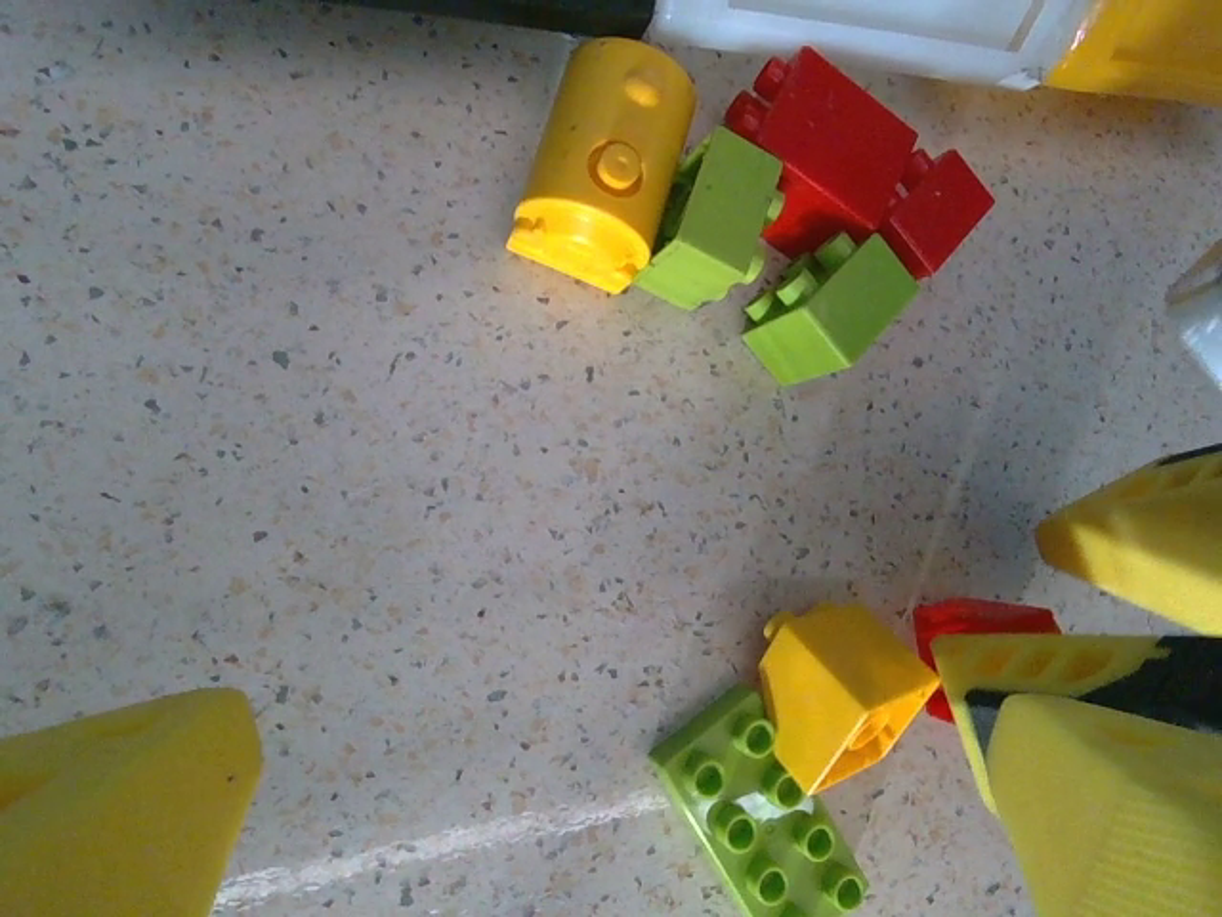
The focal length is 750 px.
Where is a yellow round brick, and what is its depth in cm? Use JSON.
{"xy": [602, 163], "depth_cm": 16.3}
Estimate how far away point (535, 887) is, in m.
0.176
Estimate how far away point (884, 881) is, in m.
0.207
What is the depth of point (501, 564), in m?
0.180
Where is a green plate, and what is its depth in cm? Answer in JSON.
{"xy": [755, 833], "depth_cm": 18.0}
